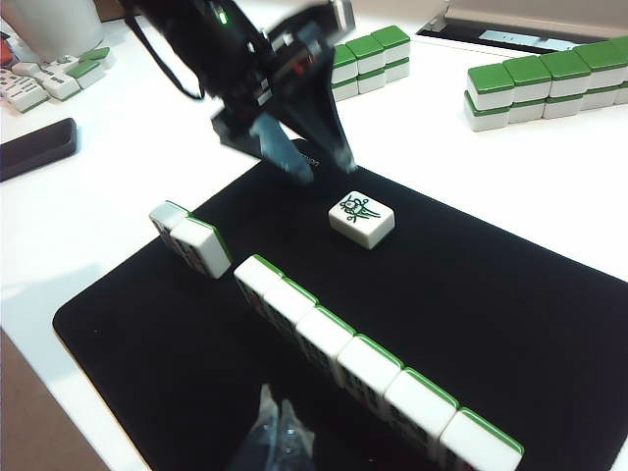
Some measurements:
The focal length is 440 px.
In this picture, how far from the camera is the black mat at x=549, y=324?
287 mm
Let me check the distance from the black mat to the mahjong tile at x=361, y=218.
147 mm
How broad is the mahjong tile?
48 mm
